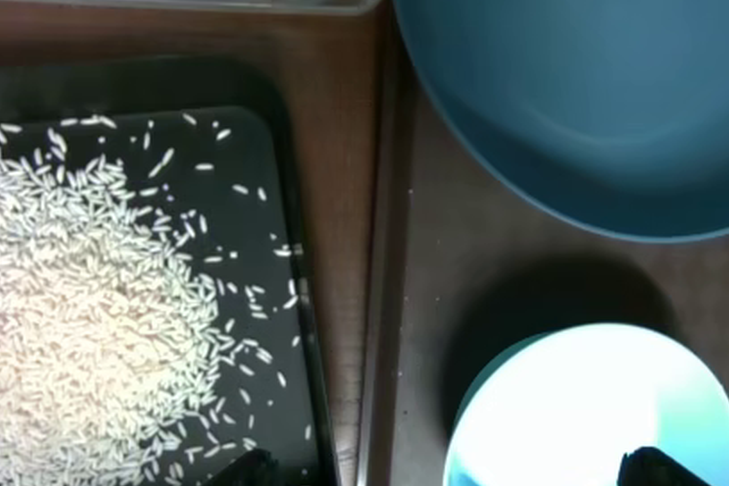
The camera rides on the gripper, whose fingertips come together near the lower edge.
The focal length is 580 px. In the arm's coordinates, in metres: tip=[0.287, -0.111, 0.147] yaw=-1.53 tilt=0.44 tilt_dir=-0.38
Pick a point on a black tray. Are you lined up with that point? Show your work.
Black tray: pixel (154, 88)
Spot straight below the gripper: (376, 333)
Gap right in the picture ≈ -0.086 m
Gap up in the picture ≈ 0.098 m
Picture right, in the arm's axes = (cos(yaw), sin(yaw)) = (cos(-1.53), sin(-1.53)) = (0.041, -0.999)
Picture up, in the arm's axes = (-sin(yaw), cos(yaw)) = (0.999, 0.041)
Move = gap right × picture right + gap up × picture up = -0.086 × (0.041, -0.999) + 0.098 × (0.999, 0.041) = (0.094, 0.090) m
Goal = tip + move = (0.287, -0.111) + (0.094, 0.090) = (0.381, -0.021) m
Length of the move = √(0.094² + 0.090²) = 0.130 m
Lined up (within 0.02 m)? 0.130 ≥ 0.02, so no
